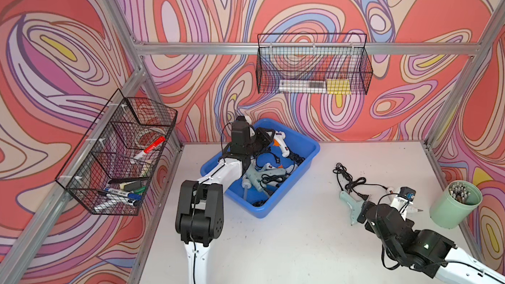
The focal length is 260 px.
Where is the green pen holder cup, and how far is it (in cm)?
(458, 200), 84.7 cm
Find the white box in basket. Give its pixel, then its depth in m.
(308, 86), 0.849 m
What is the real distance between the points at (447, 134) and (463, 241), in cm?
46.4
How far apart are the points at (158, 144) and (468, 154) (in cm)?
108.2
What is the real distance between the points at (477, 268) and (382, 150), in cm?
82.1
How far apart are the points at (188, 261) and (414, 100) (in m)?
1.032
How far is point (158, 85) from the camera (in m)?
1.027
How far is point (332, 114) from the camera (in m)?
1.160
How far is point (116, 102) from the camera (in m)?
0.817
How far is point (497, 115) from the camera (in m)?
0.863
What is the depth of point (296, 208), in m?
1.008
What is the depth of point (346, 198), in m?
1.022
